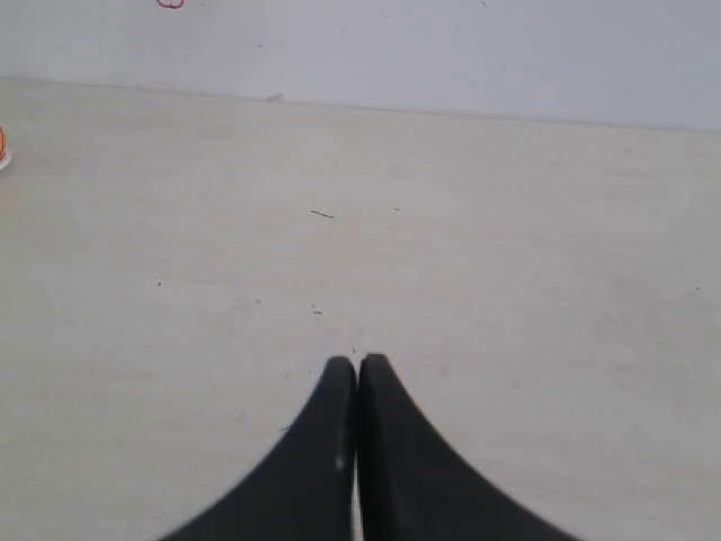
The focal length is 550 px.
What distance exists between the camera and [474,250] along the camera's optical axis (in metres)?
0.442

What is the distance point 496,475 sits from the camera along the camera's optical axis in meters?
0.283

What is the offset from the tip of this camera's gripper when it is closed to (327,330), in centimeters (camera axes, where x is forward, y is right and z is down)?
(24.4, -2.0, 2.2)

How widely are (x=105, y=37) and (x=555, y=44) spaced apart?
1.725ft

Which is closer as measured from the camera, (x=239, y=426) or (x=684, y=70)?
(x=239, y=426)

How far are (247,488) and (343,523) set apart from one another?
0.014 metres

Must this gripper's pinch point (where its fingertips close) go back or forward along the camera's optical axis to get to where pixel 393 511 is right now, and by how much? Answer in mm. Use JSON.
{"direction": "back", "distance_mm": 56}

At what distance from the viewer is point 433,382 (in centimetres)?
33.1

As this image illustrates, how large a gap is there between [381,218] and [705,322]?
0.817 ft

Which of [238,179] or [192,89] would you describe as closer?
[238,179]

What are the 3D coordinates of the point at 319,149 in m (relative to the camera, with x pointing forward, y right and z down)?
(0.585, -0.041, -0.104)

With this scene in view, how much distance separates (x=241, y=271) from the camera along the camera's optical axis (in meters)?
0.414

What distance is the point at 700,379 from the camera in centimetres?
34.0

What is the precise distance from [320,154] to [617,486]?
1.321 ft

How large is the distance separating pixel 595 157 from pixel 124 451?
0.511 meters

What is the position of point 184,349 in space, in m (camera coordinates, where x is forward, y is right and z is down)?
(0.348, -0.109, 0.063)

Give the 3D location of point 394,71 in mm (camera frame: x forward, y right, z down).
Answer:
(642, 42, -204)

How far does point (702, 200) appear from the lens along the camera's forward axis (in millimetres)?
517

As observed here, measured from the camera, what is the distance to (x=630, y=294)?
15.88 inches

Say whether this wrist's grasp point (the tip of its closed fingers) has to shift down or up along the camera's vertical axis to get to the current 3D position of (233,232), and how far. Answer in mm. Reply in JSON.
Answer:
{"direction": "up", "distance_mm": 45}

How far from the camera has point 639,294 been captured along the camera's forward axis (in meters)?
0.404

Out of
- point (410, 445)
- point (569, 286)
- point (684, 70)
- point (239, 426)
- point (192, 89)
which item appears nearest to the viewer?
point (410, 445)

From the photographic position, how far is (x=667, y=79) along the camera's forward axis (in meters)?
0.594

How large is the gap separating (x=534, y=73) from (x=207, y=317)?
44.9cm

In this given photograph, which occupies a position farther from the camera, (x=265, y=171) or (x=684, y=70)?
(x=684, y=70)

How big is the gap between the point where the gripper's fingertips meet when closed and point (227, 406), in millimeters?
215

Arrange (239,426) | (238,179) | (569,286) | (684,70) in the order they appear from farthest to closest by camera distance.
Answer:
(684,70), (238,179), (569,286), (239,426)
